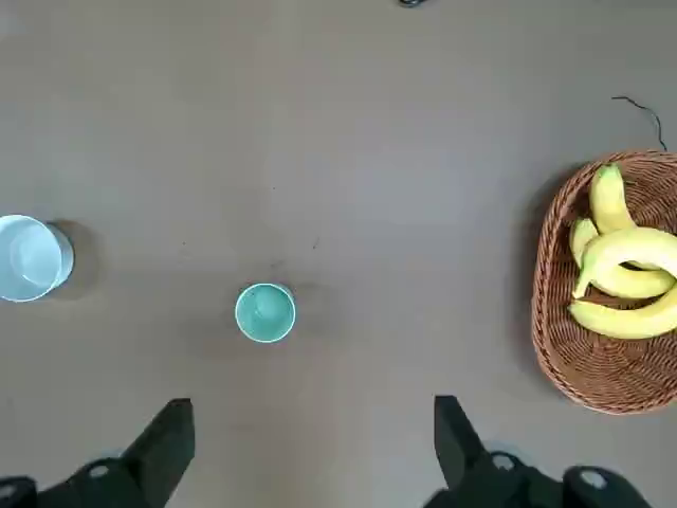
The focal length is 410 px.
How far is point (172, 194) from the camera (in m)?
0.597
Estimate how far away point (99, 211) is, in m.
0.599
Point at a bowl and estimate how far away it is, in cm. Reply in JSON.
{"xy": [33, 256], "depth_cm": 59.1}
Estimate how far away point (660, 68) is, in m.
0.568
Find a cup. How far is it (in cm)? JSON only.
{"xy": [264, 313], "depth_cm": 58.4}
